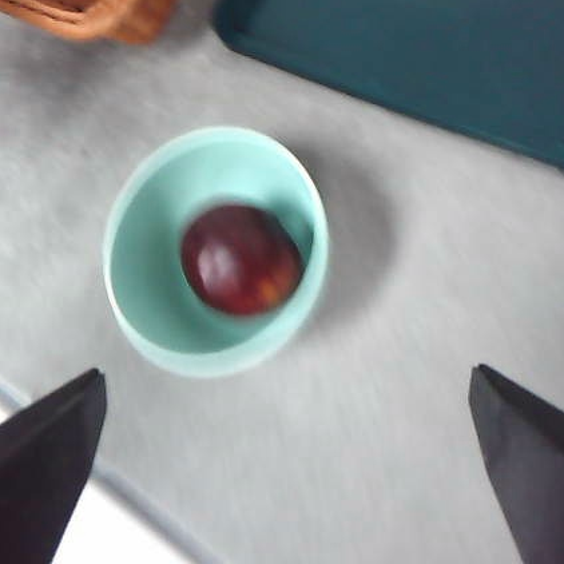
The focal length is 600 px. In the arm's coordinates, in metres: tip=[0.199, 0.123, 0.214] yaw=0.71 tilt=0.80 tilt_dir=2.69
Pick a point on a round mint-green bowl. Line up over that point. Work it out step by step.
Round mint-green bowl: at (213, 166)
Going straight down, the gripper lands at: (436, 432)
Error right in the image ≈ -0.104 m
Error up in the image ≈ 0.140 m
Image right, in the arm's axes = (cos(yaw), sin(yaw)) = (cos(0.71), sin(0.71)) = (0.758, 0.652)
Image up, in the arm's axes = (-sin(yaw), cos(yaw)) = (-0.652, 0.758)
Move = error right · image right + error up · image up = -0.104 · (0.758, 0.652) + 0.140 · (-0.652, 0.758) = (-0.170, 0.038) m
Target = tip + move = (0.199, 0.123) + (-0.170, 0.038) = (0.029, 0.161) m
Length of the move = √((-0.170)² + 0.038²) = 0.174 m
Lined up to begin with (within 0.02 m)? 0.174 ≥ 0.02, so no
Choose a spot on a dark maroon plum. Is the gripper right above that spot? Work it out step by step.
Dark maroon plum: at (242, 266)
Going straight down, the gripper lands at: (436, 432)
Error right in the image ≈ -0.076 m
Error up in the image ≈ 0.073 m
Image right, in the arm's axes = (cos(yaw), sin(yaw)) = (cos(0.71), sin(0.71)) = (0.758, 0.652)
Image up, in the arm's axes = (-sin(yaw), cos(yaw)) = (-0.652, 0.758)
Move = error right · image right + error up · image up = -0.076 · (0.758, 0.652) + 0.073 · (-0.652, 0.758) = (-0.105, 0.006) m
Target = tip + move = (0.199, 0.123) + (-0.105, 0.006) = (0.094, 0.129) m
Length of the move = √((-0.105)² + 0.006²) = 0.105 m
Lined up (within 0.02 m)? 0.105 ≥ 0.02, so no
